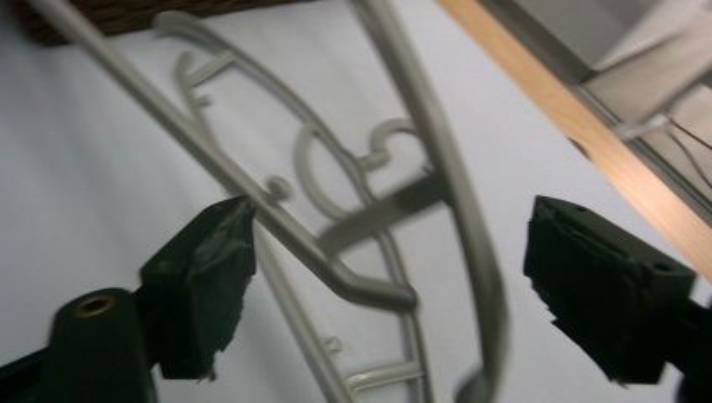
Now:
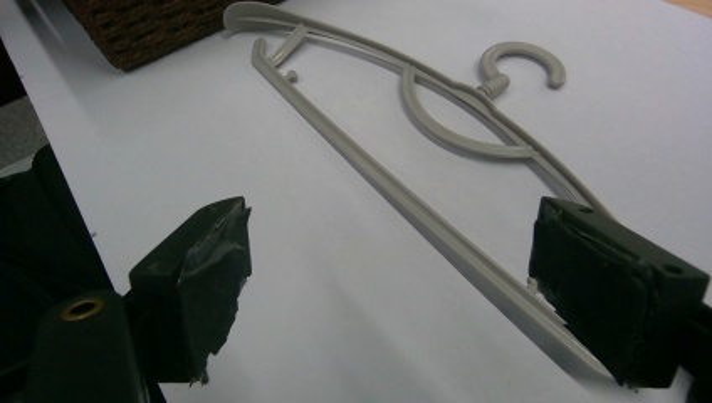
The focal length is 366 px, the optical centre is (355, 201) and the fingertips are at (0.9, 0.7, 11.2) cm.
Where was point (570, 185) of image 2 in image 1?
[398, 268]
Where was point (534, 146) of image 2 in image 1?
[384, 224]
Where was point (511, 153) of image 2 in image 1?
[363, 227]
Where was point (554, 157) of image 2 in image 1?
[396, 239]
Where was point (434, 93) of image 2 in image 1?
[324, 151]
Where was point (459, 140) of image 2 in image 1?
[326, 204]
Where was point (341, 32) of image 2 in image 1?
[264, 69]
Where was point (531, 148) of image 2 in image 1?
[382, 225]
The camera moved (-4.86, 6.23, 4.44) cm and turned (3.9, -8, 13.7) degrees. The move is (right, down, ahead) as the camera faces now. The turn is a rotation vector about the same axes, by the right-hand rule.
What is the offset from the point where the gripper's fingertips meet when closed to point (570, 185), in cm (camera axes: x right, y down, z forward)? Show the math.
In image 1: (398, 268)
Lens distortion: small
With the camera's turn undone = (398, 268) rotated by (-3.9, 8, -13.7) degrees = (470, 277)
Disparity in x = 470 - 570 = -100 px
Pixels from centre = 470 - 355 = 115 px
Depth = (focal length × move right - pixels from centre × move ahead) / disparity = (366 × (-4.86) - 115 × 4.44) / (-100) = (-1778.76 - 510.6) / (-100) = -2289.36 / (-100) = 22.9 cm
Right of the camera = (x - centre x) × depth / focal length = (570 - 355) × 22.9 / 366 = 13.5 cm
Down from the camera = (y - centre y) × depth / focal length = (185 - 201) × 22.9 / 366 = -1.0 cm
From the fingertips = (right, down, depth) - fingertips = (13.5, -1.0, 22.9) - (0.9, 0.7, 11.2) = (12.6, -1.7, 11.7) cm
Would the fingertips close on that exact spot? no
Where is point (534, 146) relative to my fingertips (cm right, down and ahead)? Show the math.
In image 1: (384, 224)
Lens distortion: small
With the camera's turn undone = (384, 224) rotated by (-3.9, 8, -13.7) degrees = (444, 236)
Disparity in x = 444 - 534 = -90 px
Pixels from centre = 444 - 355 = 89 px
Depth = (focal length × move right - pixels from centre × move ahead) / disparity = (366 × (-4.86) - 89 × 4.44) / (-90) = (-1778.76 - 395.16) / (-90) = -2173.92 / (-90) = 24.2 cm
Right of the camera = (x - centre x) × depth / focal length = (534 - 355) × 24.2 / 366 = 11.8 cm
Down from the camera = (y - centre y) × depth / focal length = (146 - 201) × 24.2 / 366 = -3.6 cm
From the fingertips = (right, down, depth) - fingertips = (11.8, -3.6, 24.2) - (0.9, 0.7, 11.2) = (10.9, -4.3, 13.0) cm
Would the fingertips close on that exact spot? no
